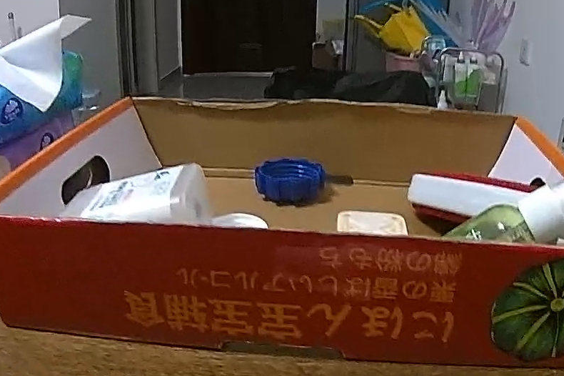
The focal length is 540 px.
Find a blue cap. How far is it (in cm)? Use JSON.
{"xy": [283, 178], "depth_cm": 40.9}
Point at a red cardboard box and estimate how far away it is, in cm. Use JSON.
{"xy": [426, 297], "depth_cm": 22.7}
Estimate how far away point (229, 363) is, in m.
0.245
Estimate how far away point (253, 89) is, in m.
3.905
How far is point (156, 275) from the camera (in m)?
0.227
